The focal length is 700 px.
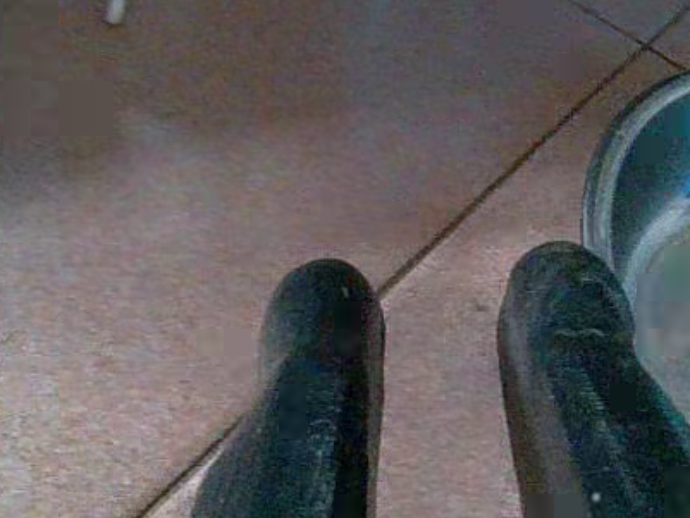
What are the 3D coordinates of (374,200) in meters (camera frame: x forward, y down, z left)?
(0.162, -0.014, -0.007)

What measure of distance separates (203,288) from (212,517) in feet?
0.27

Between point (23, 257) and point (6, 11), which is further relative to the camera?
point (6, 11)

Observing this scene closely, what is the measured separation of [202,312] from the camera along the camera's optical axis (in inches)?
5.44

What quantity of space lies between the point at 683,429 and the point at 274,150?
0.12 m

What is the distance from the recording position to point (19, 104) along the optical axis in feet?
0.53

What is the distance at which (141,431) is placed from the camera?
0.12 metres

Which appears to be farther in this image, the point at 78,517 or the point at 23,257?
the point at 23,257

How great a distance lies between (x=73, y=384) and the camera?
0.413 feet

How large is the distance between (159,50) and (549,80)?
0.11 m

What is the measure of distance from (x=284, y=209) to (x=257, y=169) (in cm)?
1.3

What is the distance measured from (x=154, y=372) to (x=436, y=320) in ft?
0.18

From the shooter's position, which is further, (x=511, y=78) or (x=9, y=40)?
(x=511, y=78)

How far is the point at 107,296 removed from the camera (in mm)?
137

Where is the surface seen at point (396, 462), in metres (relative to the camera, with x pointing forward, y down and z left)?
(0.124, 0.037, -0.009)

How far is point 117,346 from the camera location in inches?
5.17

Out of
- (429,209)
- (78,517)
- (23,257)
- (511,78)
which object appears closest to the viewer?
(78,517)

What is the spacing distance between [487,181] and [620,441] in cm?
11.6

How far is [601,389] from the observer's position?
0.07m

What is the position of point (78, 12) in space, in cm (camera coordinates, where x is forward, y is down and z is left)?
(18.3, -6.3, 6.7)

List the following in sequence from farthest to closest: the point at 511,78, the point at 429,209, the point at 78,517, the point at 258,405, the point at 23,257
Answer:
the point at 511,78 > the point at 429,209 > the point at 23,257 > the point at 78,517 > the point at 258,405

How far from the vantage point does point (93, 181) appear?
0.15m

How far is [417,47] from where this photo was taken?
19.8cm
